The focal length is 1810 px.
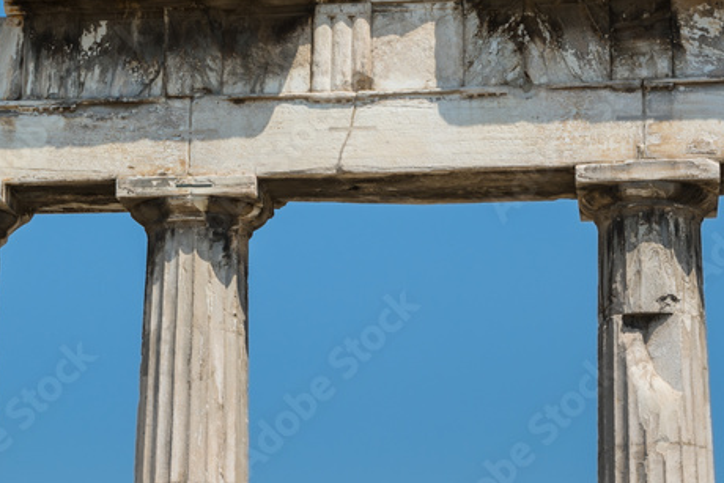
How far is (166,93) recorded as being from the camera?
15264 millimetres

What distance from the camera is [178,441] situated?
14.5 meters

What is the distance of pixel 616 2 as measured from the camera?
14.9 metres

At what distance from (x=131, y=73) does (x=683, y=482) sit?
568 cm

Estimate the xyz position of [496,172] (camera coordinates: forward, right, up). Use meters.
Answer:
(14.69, 1.09, 0.56)

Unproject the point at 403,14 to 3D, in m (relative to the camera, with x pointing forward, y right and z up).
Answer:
(15.14, 0.35, 1.90)

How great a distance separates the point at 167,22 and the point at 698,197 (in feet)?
15.4

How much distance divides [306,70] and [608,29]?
2534 mm

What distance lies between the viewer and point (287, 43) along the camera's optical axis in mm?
15218

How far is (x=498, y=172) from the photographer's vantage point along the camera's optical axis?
1469 centimetres

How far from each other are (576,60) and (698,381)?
2791 mm

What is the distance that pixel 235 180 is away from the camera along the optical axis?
14.9m

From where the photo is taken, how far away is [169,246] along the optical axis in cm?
1496

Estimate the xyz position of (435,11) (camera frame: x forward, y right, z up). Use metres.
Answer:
(15.09, 0.61, 1.92)

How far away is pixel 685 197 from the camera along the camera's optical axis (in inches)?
570

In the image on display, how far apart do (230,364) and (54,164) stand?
2.25 meters

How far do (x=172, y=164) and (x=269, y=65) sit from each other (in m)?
1.16

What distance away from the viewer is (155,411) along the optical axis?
14.7m
